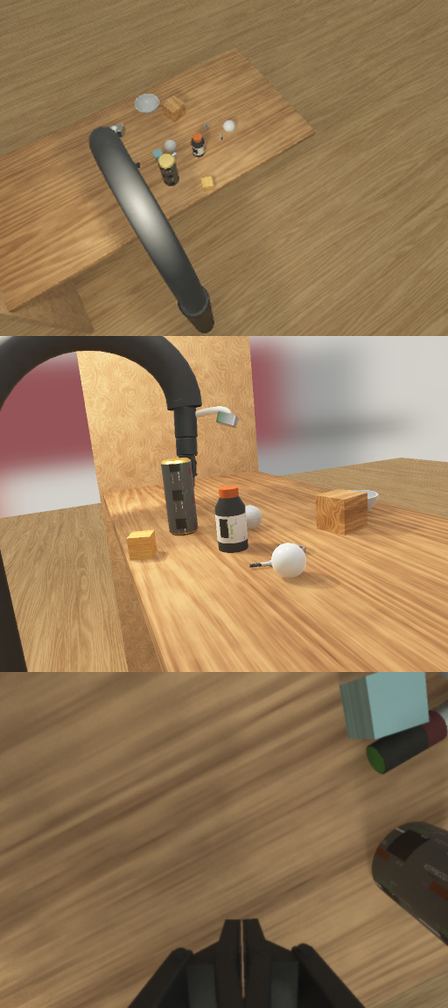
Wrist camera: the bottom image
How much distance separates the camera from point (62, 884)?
7.5 inches
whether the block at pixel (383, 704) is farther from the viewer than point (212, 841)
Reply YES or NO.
NO
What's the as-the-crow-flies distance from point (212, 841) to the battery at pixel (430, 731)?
5.2 inches
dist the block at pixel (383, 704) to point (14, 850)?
8.0 inches
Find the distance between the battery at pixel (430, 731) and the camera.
6.3 inches
